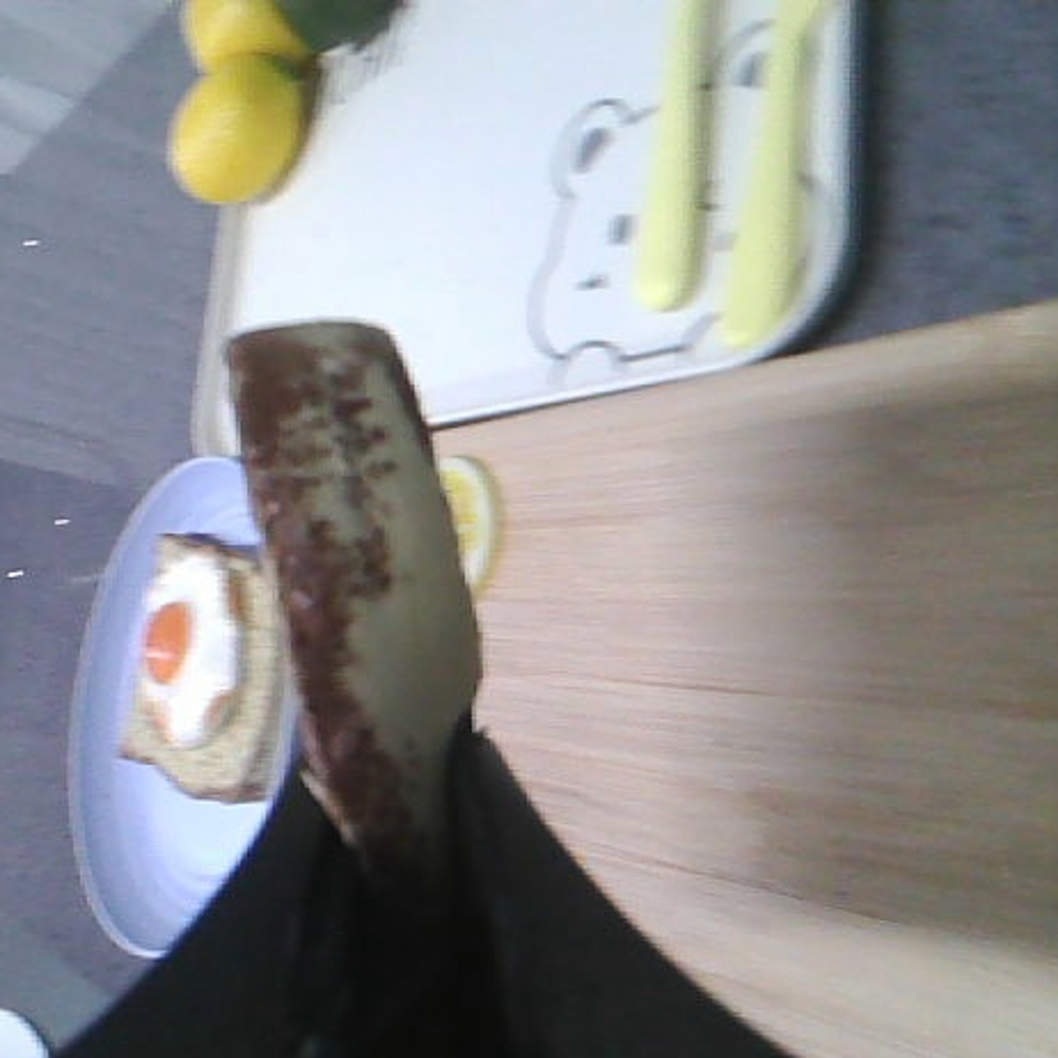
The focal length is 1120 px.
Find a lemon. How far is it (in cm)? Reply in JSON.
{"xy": [239, 120], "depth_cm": 55.2}
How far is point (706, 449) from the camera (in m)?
0.306
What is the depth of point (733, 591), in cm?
29.0
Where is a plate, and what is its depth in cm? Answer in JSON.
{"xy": [159, 848], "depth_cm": 55.1}
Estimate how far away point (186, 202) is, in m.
0.706
